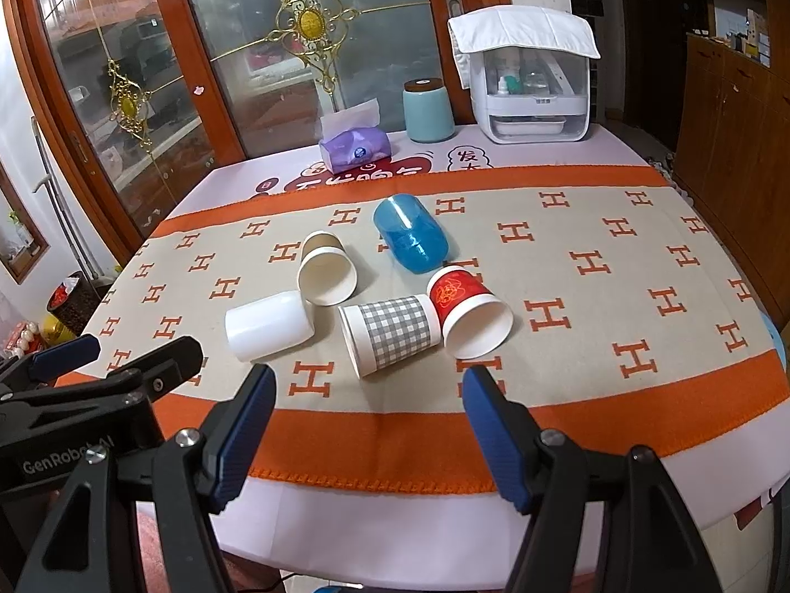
To place a cup beside the red cup @ [477, 322] on the side away from the white cup @ [270, 324], should it go right or left of the red cup @ [477, 322] in the image? Answer: Right
Looking through the back of a transparency of this image, is the red cup @ [477, 322] on the right or left of the white cup @ [270, 324]? Answer: Left
